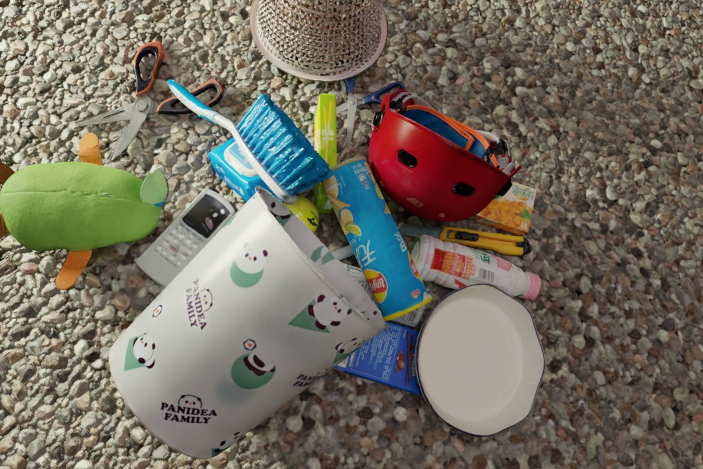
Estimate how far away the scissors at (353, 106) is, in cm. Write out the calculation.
Edge pixels: (314, 146), (403, 84)
Actual size across the line of sight ≈ 17.4 cm
Apparent size = √((403 - 314)² + (146 - 84)²) = 108 px
Focal length ≈ 600 px
Distance = focal length × actual size / apparent size = 600 × 17.4 / 108 = 96.7 cm
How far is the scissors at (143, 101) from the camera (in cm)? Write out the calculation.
Edge pixels: (154, 41), (83, 126)
Actual size across the line of sight ≈ 16.7 cm
Apparent size = √((154 - 83)² + (126 - 41)²) = 111 px
Distance = focal length × actual size / apparent size = 600 × 16.7 / 111 = 90.3 cm
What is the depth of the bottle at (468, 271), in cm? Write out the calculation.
Edge pixels: (410, 253), (539, 290)
Actual size across the line of sight ≈ 20.0 cm
Apparent size = √((539 - 410)² + (290 - 253)²) = 134 px
Distance = focal length × actual size / apparent size = 600 × 20.0 / 134 = 89.6 cm
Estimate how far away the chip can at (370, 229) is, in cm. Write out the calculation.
Edge pixels: (339, 164), (409, 311)
Actual size across the line of sight ≈ 21.6 cm
Apparent size = √((409 - 339)² + (311 - 164)²) = 163 px
Distance = focal length × actual size / apparent size = 600 × 21.6 / 163 = 79.5 cm
